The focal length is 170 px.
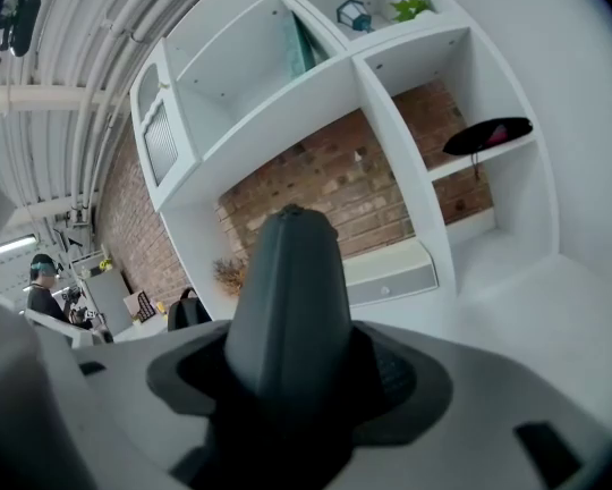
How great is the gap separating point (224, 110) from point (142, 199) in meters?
1.090

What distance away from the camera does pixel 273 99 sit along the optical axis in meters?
0.262

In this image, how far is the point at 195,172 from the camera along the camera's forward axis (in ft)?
1.258

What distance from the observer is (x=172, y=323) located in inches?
24.24

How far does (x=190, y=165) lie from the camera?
0.346m

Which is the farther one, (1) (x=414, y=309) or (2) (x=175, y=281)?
(2) (x=175, y=281)

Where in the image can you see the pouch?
(487, 136)

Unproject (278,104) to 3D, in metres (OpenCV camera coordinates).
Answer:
(-0.053, -0.283, 0.280)

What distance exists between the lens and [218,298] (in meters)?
0.580

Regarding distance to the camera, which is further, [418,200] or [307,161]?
[307,161]

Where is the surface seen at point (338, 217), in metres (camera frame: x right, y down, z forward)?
(0.118, -0.100, 0.612)

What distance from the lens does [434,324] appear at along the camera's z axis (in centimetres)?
26.5

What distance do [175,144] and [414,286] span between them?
71.1 cm

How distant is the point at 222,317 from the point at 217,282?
129mm

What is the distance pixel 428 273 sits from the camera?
1.124ft

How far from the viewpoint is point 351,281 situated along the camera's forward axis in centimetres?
42.5

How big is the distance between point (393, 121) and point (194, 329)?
35.9 centimetres

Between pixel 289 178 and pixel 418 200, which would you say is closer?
pixel 418 200
